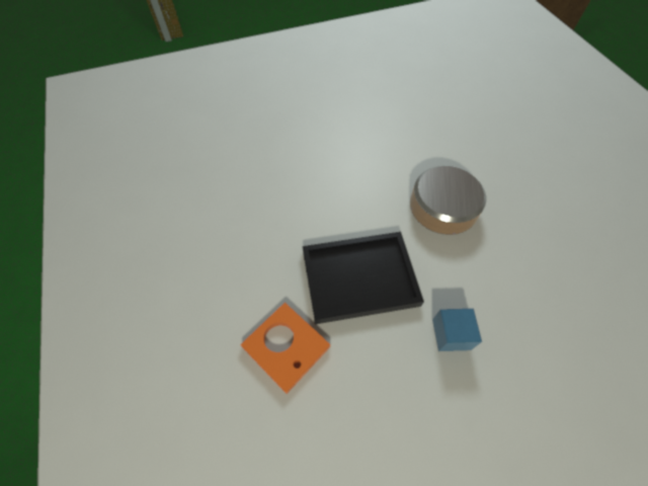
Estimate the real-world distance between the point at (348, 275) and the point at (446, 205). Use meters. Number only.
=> 0.140
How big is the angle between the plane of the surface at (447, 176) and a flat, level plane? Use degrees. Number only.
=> 0
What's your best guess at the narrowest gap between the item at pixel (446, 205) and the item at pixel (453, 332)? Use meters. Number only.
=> 0.103
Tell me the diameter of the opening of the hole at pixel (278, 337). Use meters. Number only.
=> 0.031
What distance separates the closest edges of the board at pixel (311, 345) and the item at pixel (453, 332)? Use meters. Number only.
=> 0.109
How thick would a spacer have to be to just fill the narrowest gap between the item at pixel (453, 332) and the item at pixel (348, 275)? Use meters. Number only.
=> 0.018
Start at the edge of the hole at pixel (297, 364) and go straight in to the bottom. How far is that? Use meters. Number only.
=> 0.009
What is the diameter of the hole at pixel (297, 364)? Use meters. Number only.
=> 0.008
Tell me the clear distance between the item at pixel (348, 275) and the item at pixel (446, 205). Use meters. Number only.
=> 0.032
